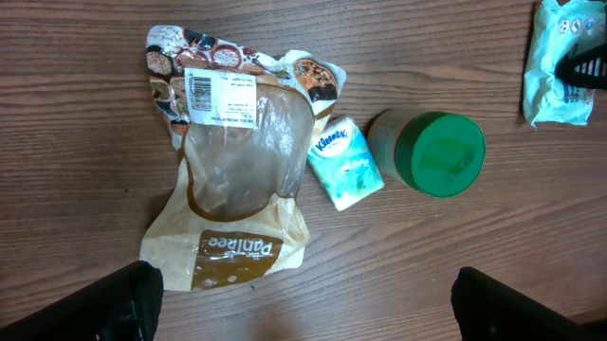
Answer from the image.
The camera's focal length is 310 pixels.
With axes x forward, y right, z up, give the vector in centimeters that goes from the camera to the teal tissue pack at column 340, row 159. [27.5, 3.1, 1.1]
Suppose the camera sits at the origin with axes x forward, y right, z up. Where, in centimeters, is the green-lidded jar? [23.0, 9.1, 1.9]
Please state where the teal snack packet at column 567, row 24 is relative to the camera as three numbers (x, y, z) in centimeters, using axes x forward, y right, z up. [30.6, 26.3, 14.8]
